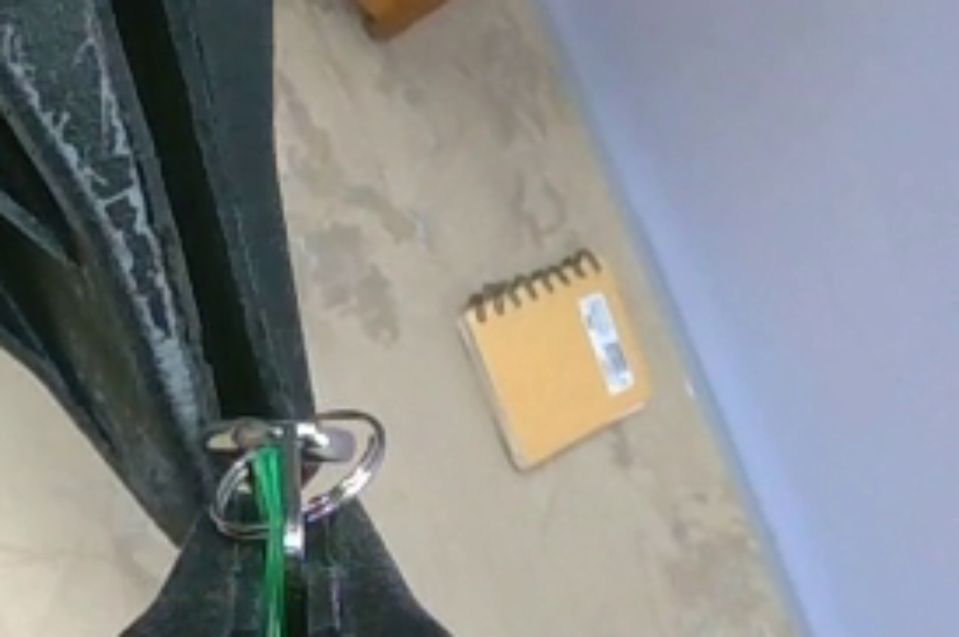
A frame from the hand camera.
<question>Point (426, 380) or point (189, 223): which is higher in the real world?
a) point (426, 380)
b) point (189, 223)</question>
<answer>b) point (189, 223)</answer>
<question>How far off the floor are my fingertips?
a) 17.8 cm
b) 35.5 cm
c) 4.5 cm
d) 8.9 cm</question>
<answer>b) 35.5 cm</answer>
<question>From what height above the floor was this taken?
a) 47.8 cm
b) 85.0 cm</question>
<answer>a) 47.8 cm</answer>
